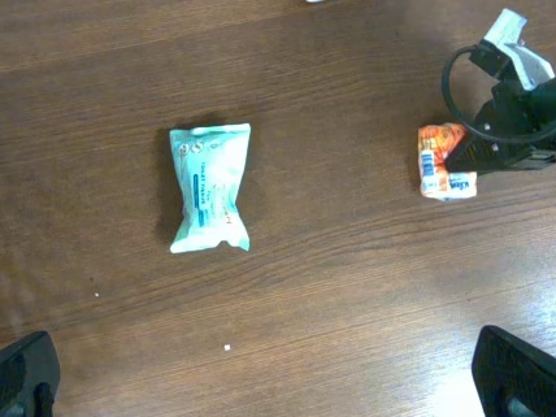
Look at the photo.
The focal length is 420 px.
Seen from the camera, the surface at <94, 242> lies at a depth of 41.7 centimetres.
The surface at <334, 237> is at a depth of 43.7 centimetres.
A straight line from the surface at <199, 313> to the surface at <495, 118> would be 32.6 centimetres long.
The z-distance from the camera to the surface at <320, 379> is 42.6 centimetres.
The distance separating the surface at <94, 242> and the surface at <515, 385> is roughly 40.6 centimetres.
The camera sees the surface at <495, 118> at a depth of 36.1 centimetres.
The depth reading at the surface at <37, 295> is 40.8 centimetres.
